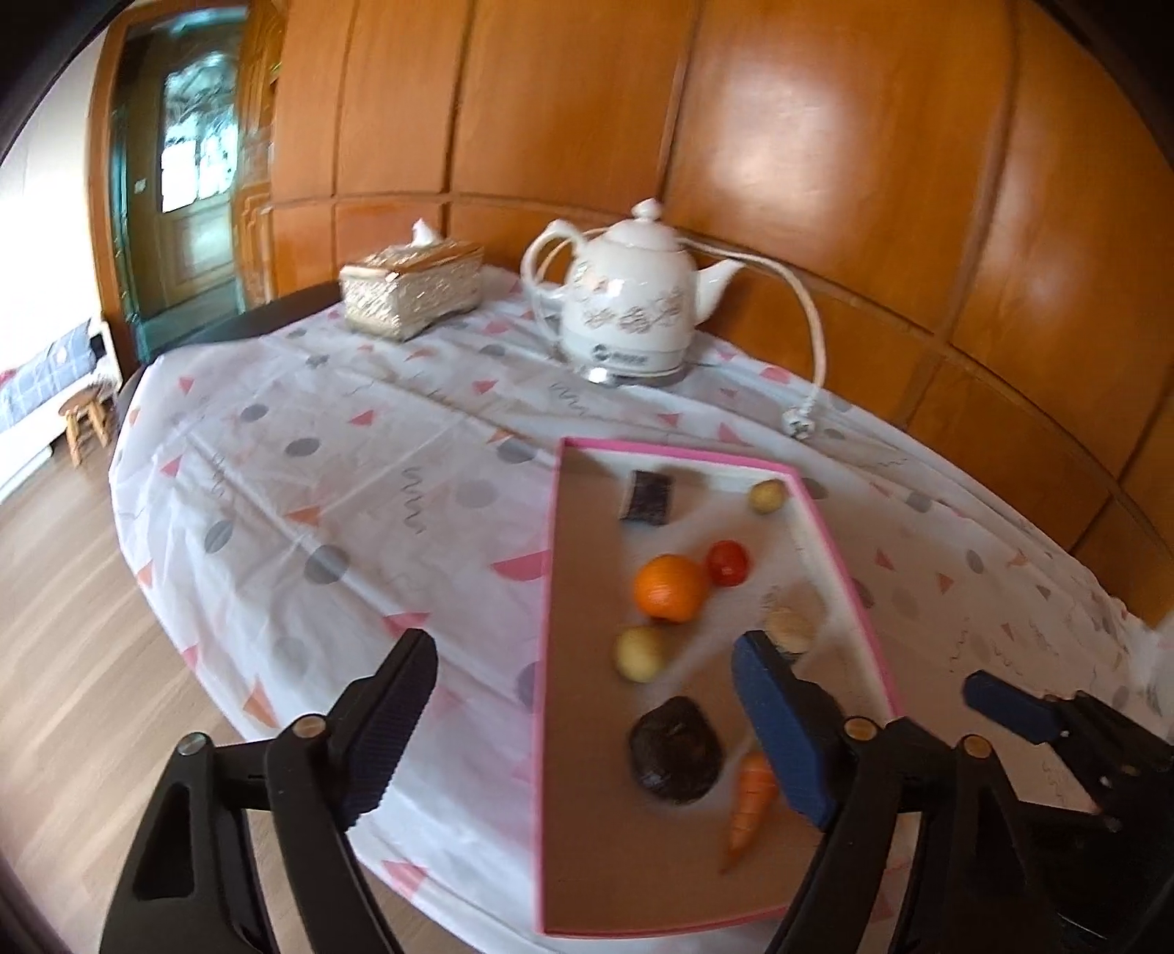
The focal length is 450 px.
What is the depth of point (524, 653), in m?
0.224
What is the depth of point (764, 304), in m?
0.488
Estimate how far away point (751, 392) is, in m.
0.501
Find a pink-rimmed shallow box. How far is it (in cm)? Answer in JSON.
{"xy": [629, 862], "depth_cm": 14.8}
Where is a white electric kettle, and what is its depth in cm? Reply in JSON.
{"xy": [629, 306], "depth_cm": 41.0}
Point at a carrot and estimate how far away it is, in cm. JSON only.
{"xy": [756, 780], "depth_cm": 16.5}
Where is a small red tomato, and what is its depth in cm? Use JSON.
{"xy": [727, 561], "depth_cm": 26.1}
